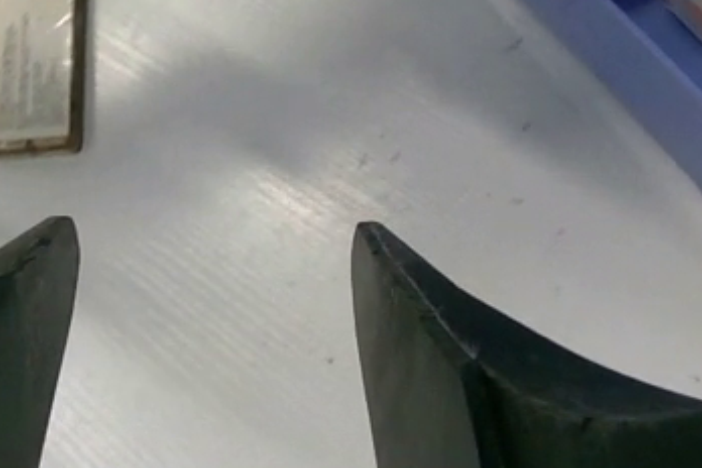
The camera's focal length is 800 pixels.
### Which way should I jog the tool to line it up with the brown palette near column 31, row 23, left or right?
Left, judging by the image.

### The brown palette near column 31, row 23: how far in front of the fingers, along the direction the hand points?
That'd be 21.2 centimetres.

